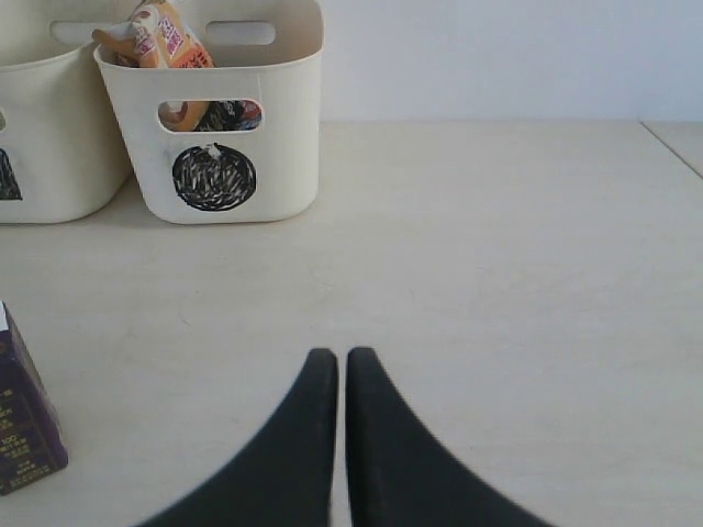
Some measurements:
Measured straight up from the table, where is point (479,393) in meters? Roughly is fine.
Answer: 0.00 metres
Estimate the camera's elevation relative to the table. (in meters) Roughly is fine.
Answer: 0.27 metres
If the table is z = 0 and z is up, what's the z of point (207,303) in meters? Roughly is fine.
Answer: 0.00 metres
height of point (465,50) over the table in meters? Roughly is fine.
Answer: 0.09 metres
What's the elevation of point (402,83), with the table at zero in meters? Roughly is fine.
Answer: 0.05 metres
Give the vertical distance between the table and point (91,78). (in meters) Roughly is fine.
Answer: 0.12 metres
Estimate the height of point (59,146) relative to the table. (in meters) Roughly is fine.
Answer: 0.08 metres
